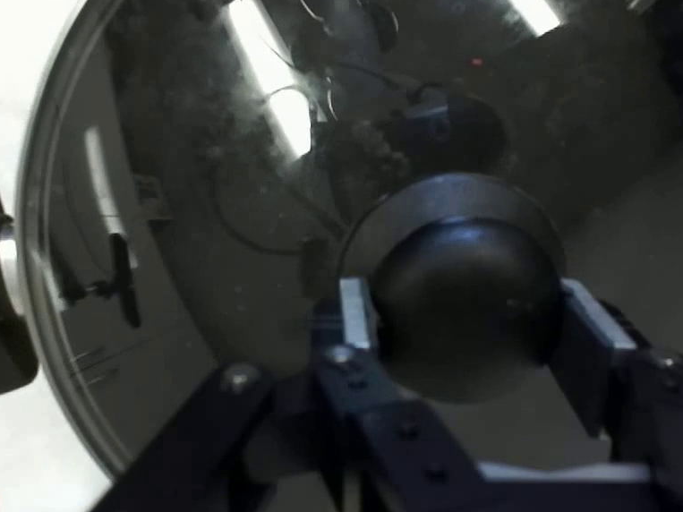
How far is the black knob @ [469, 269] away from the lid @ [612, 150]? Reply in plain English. Roughly 7.6 cm.
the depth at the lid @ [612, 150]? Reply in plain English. The depth is 19.6 cm.
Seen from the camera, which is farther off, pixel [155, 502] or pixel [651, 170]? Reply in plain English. Pixel [651, 170] is the more distant one.
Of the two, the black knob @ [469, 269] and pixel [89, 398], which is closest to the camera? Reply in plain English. The closer one is the black knob @ [469, 269].
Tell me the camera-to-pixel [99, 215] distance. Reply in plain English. I'd say 20.1 cm.
